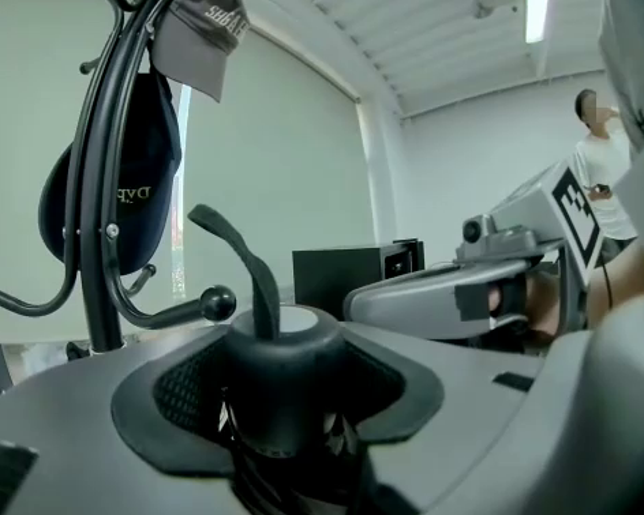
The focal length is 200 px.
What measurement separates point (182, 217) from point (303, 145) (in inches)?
37.07

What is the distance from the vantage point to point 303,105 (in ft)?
4.12

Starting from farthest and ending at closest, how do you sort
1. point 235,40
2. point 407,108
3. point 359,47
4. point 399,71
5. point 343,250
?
point 407,108, point 399,71, point 359,47, point 343,250, point 235,40

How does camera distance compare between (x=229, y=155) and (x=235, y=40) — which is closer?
(x=235, y=40)

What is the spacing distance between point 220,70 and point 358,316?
1.093 feet

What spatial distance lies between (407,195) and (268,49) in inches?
81.70

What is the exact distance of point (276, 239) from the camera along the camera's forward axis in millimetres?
1059

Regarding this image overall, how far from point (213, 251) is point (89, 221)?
727 mm

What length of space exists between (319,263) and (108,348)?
2.131ft

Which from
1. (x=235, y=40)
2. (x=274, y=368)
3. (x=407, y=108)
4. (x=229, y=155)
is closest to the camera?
(x=274, y=368)

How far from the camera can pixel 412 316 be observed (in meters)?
0.11

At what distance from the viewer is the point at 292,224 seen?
1157 millimetres

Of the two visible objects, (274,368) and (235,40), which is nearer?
(274,368)

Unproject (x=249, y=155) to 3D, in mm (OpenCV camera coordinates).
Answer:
(-355, -512, 906)

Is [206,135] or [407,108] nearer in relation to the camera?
[206,135]

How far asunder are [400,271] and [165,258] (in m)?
0.96

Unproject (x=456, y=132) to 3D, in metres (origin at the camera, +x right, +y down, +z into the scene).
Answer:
(1.904, -1.592, 2.345)

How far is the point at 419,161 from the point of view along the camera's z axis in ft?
8.66

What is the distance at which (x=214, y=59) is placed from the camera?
0.17 metres

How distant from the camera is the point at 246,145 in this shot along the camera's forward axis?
34.99 inches

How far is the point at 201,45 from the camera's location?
0.473 ft

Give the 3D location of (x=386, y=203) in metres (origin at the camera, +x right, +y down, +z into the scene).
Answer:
(0.642, -0.510, 1.975)

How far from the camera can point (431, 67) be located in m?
1.75
